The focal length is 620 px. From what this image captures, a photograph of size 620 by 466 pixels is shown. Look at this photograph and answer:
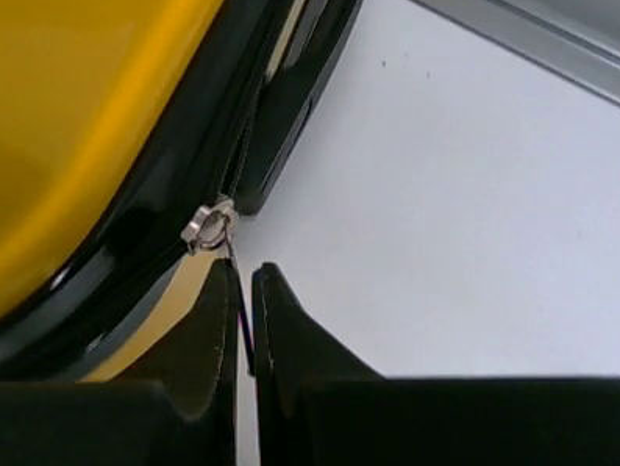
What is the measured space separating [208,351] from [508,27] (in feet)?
1.008

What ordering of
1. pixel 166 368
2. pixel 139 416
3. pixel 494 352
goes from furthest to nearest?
pixel 494 352 → pixel 166 368 → pixel 139 416

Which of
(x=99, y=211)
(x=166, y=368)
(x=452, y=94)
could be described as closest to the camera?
(x=166, y=368)

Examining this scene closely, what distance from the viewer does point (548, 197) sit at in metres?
0.289

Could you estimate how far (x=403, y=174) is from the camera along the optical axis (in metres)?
0.292

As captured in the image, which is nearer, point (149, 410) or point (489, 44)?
point (149, 410)

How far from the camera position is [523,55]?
0.329 meters

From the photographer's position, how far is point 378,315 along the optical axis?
0.263m

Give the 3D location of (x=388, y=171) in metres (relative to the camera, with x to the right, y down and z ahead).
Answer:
(0.036, -0.029, 0.293)

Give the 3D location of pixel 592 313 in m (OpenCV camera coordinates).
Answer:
(0.117, 0.033, 0.267)

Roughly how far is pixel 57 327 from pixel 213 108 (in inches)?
2.18

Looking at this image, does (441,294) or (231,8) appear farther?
(441,294)

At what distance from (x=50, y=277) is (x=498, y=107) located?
25.3 cm

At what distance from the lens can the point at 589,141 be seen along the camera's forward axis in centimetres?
30.3

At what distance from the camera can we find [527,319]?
0.867ft

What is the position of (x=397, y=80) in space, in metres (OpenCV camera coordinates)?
(0.045, -0.078, 0.316)

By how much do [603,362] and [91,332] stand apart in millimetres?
213

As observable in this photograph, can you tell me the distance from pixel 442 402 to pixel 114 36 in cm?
10.0

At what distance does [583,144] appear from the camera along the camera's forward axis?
302mm

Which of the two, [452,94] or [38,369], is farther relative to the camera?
[452,94]

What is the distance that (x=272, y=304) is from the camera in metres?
0.114

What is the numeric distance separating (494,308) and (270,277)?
0.519 ft

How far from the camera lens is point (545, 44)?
1.094ft
